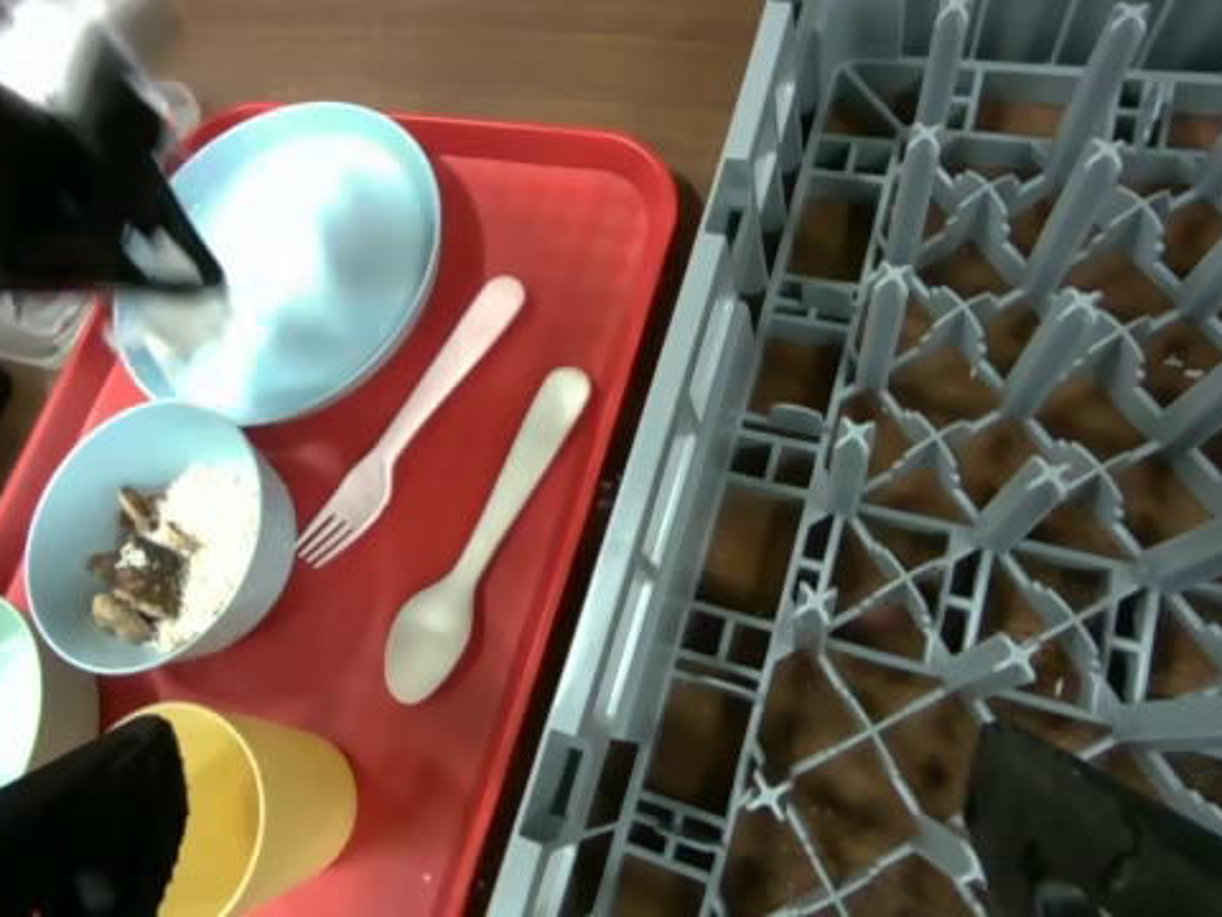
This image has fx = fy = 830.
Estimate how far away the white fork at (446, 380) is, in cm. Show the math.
Real size ≈ 15.7 cm
Opposite edges: (313, 562), (518, 283)
Size in the image = √((518 − 313)² + (562 − 283)²) = 346 px
Distance = focal length × real size ÷ size in the image = 830 × 15.7 ÷ 346 = 37.7 cm
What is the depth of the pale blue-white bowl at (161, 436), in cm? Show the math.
Real size ≈ 12.0 cm
Opposite edges: (25, 568), (289, 499)
Size in the image = √((289 − 25)² + (568 − 499)²) = 273 px
Distance = focal length × real size ÷ size in the image = 830 × 12.0 ÷ 273 = 36.5 cm
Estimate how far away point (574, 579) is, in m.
0.33
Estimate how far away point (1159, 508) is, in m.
0.29
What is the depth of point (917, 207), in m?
0.30
